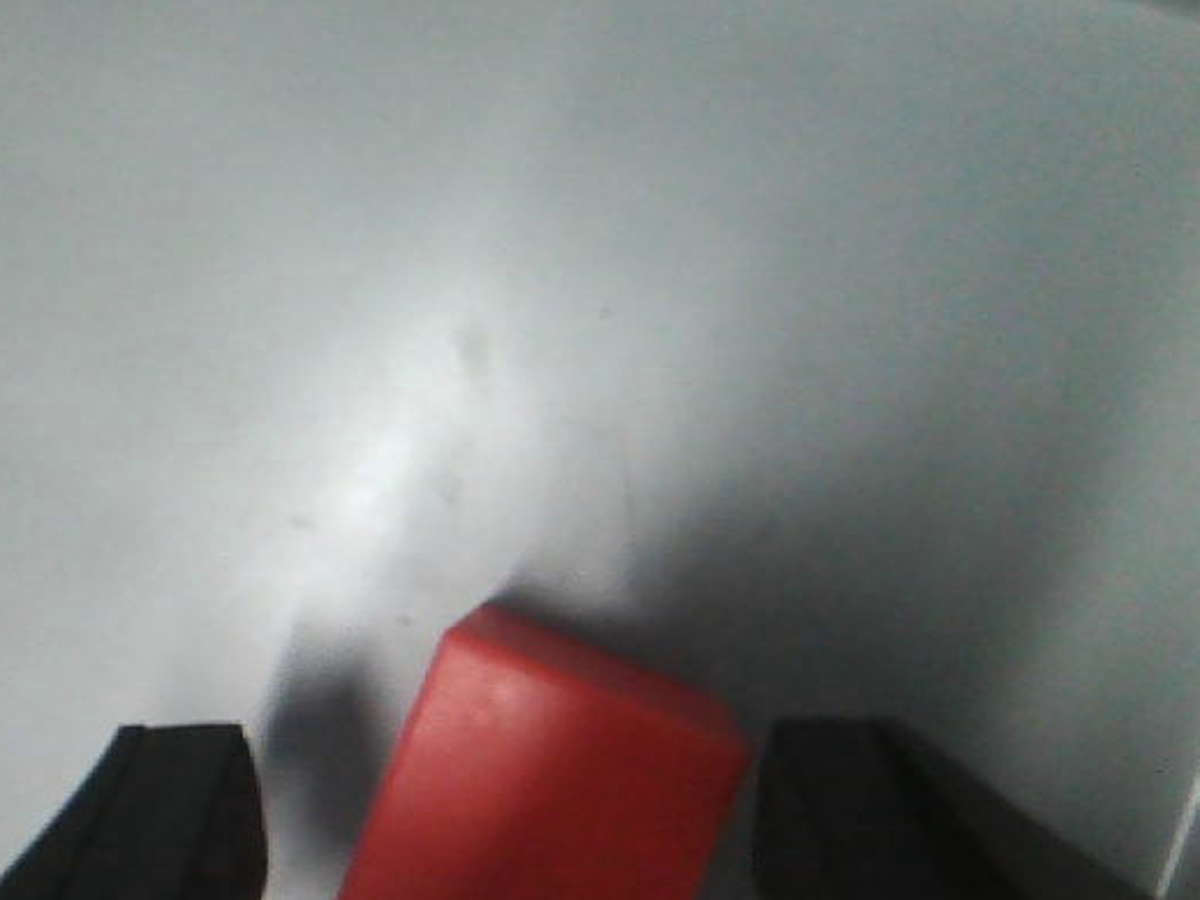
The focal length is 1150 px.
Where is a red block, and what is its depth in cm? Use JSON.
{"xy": [563, 778], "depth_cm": 11.7}
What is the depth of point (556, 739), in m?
0.117
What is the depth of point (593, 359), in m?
0.160
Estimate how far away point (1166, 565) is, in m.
0.148
